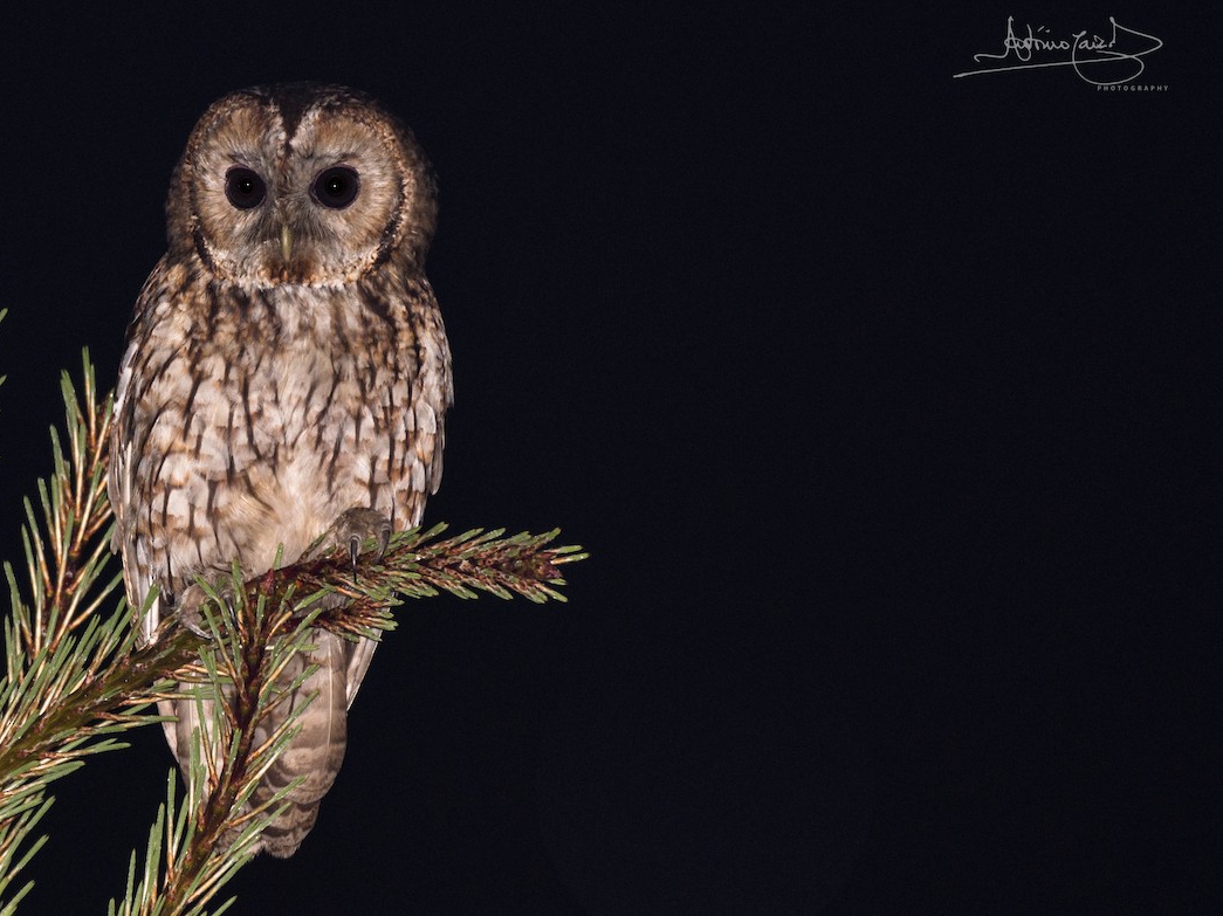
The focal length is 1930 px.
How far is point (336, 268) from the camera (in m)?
0.915
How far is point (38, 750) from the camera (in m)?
0.620
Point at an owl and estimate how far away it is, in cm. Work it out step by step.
Location: (283, 381)
Opposite edges: (261, 847), (311, 84)
Size in the image = sqrt((311 - 261)^2 + (847 - 84)^2) = 765 px
True size ≈ 36.0 cm
Distance = focal length * true size / size in the image = 1930 * 36.0 / 765 = 90.8 cm
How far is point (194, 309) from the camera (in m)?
0.911
